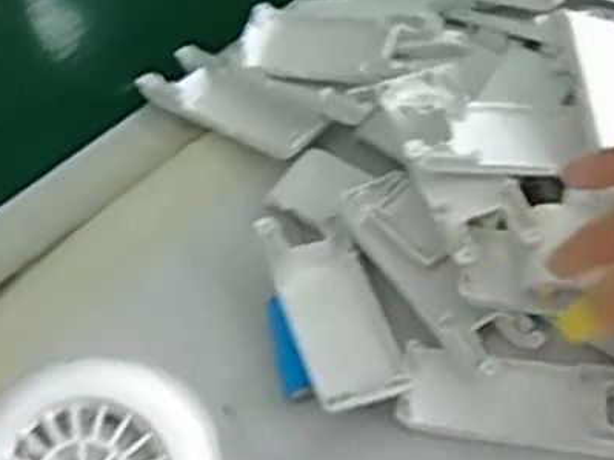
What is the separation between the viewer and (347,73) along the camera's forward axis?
509 mm

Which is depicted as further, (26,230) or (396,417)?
(26,230)

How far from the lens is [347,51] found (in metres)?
0.516

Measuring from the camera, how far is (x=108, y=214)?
0.495 m

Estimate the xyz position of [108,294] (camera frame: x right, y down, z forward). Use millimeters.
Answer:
(-90, 29, 470)

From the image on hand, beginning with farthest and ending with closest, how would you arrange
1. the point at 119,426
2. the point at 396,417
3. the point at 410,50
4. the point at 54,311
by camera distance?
the point at 410,50, the point at 54,311, the point at 396,417, the point at 119,426

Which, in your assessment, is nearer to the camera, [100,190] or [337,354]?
[337,354]

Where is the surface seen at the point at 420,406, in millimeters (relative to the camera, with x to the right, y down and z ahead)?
(47, 73, 419)

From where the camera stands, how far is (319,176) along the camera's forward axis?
495 millimetres

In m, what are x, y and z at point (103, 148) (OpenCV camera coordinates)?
(-0.101, -0.041, 0.517)

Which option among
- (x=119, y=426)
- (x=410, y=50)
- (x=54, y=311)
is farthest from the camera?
(x=410, y=50)

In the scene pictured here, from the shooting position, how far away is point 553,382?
425mm

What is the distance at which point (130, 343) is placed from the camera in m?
0.454

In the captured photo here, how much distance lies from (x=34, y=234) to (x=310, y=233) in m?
0.129

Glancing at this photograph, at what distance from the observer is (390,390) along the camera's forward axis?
409mm

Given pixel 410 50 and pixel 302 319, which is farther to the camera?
pixel 410 50

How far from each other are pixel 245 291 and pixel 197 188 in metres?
0.063

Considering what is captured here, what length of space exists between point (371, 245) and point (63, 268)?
0.467 ft

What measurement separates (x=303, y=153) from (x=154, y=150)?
7.7 cm

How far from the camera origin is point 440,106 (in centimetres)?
45.5

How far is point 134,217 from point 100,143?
5.0 centimetres

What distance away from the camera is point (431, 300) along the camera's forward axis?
17.43 inches

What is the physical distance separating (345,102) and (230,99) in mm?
68
